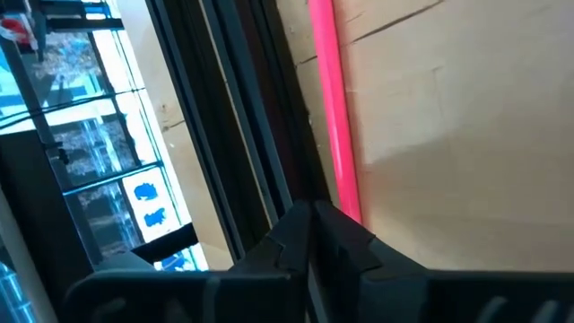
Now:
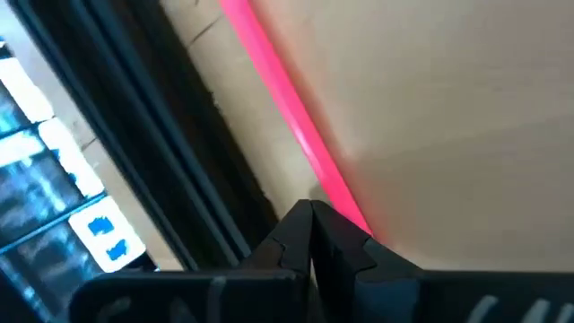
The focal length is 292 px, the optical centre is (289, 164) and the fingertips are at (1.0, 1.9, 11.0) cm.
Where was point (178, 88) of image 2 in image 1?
[278, 102]
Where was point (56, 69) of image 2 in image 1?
[168, 59]
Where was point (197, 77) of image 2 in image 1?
[300, 94]
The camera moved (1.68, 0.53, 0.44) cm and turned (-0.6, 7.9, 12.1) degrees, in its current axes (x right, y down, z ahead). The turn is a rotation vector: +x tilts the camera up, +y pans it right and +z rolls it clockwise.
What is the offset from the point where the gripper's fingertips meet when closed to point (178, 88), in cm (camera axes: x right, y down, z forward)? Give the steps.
Match in image 1: (278, 102)
Lens distortion: small
Without the rotation = (278, 102) rotated by (0.6, -7.9, -12.1) degrees = (224, 106)
Shift in x = 224 - 178 = 46 px
Pixels from centre = 224 - 289 = -65 px
Depth = (focal length * move right - pixels from centre * move ahead) / shift = (292 * 1.68 - (-65) * 0.44) / 46 = (490.56 - (-28.6)) / 46 = 519.16 / 46 = 11.3 cm
Right of the camera = (x - centre x) * depth / focal length = (178 - 289) * 11.3 / 292 = -4.3 cm
Down from the camera = (y - centre y) * depth / focal length = (88 - 164) * 11.3 / 292 = -2.9 cm
Offset = (right, down, depth) - fingertips = (-4.3, -2.9, 11.3) - (1.0, 1.9, 11.0) = (-5.3, -4.8, 0.3) cm
If I closed now, would that point be between the fingertips? no
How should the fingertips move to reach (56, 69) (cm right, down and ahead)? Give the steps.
Match in image 1: (168, 59)
Lens distortion: small
Without the rotation = (168, 59) rotated by (0.6, -7.9, -12.1) degrees = (95, 82)
Shift in x = 95 - 56 = 39 px
Pixels from centre = 95 - 289 = -194 px
Depth = (focal length * move right - pixels from centre * move ahead) / shift = (292 * 1.68 - (-194) * 0.44) / 39 = (490.56 - (-85.36)) / 39 = 575.92 / 39 = 14.8 cm
Right of the camera: about -12.0 cm
Down from the camera: about -4.9 cm
Offset = (right, down, depth) - fingertips = (-12.0, -4.9, 14.8) - (1.0, 1.9, 11.0) = (-13.0, -6.8, 3.8) cm
If I closed now, would that point be between the fingertips? no
